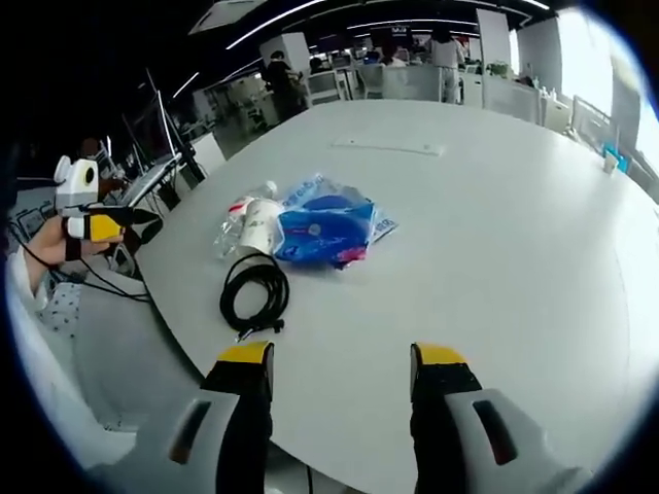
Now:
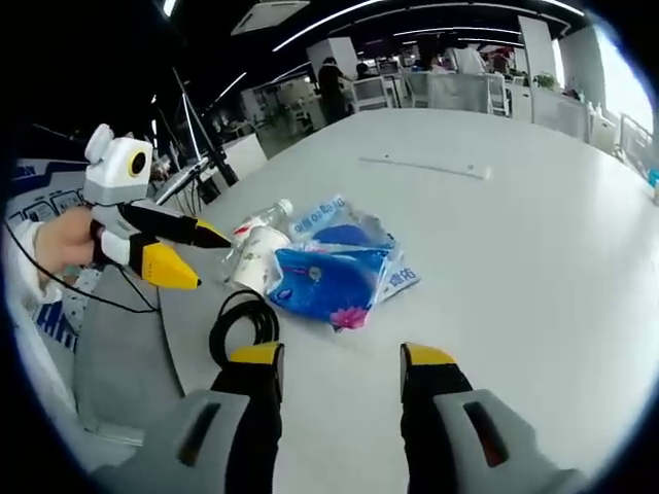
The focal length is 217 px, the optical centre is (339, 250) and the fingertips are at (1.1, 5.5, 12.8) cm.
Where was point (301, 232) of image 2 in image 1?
[289, 206]
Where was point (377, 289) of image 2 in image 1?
[370, 232]
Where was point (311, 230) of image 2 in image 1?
[298, 203]
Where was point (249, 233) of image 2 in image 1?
[246, 207]
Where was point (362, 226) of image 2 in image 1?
[343, 195]
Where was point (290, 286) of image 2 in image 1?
[293, 244]
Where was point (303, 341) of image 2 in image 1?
[309, 286]
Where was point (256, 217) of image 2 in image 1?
[248, 196]
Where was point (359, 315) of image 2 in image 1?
[361, 250]
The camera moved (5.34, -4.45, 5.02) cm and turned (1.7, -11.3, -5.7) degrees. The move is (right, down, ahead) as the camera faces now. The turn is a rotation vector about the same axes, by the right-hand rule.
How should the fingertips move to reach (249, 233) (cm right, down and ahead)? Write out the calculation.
In image 1: (246, 207)
Lens distortion: small
With the camera's turn undone = (246, 207) rotated by (-1.7, 11.3, 5.7) degrees = (298, 210)
Shift in x = 298 − 249 = 49 px
Pixels from centre = 298 − 339 = -41 px
Depth = (focal length × move right − pixels from centre × move ahead) ÷ shift = (217 × 5.34 − (-41) × 5.02) ÷ 49 = (1158.78 − (-205.82)) ÷ 49 = 1364.6 ÷ 49 = 27.8 cm
Right of the camera ≈ -12.3 cm
Down from the camera ≈ -2.4 cm
From the fingertips = (right, down, depth) − fingertips = (-12.3, -2.4, 27.8) − (1.1, 5.5, 12.8) = (-13.4, -7.9, 15.0) cm
Between the fingers? no
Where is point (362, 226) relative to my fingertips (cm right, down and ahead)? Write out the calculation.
In image 1: (343, 195)
Lens distortion: small
With the camera's turn undone = (343, 195) rotated by (-1.7, 11.3, 5.7) degrees = (392, 203)
Shift in x = 392 − 362 = 30 px
Pixels from centre = 392 − 339 = 53 px
Depth = (focal length × move right − pixels from centre × move ahead) ÷ shift = (217 × 5.34 − 53 × 5.02) ÷ 30 = (1158.78 − 266.06) ÷ 30 = 892.72 ÷ 30 = 29.8 cm
Right of the camera = (x − centre x) × depth ÷ focal length = (362 − 339) × 29.8 ÷ 217 = 3.2 cm
Down from the camera = (y − centre y) × depth ÷ focal length = (226 − 250) × 29.8 ÷ 217 = -3.3 cm
From the fingertips = (right, down, depth) − fingertips = (3.2, -3.3, 29.8) − (1.1, 5.5, 12.8) = (2.1, -8.8, 17.0) cm
Between the fingers? no
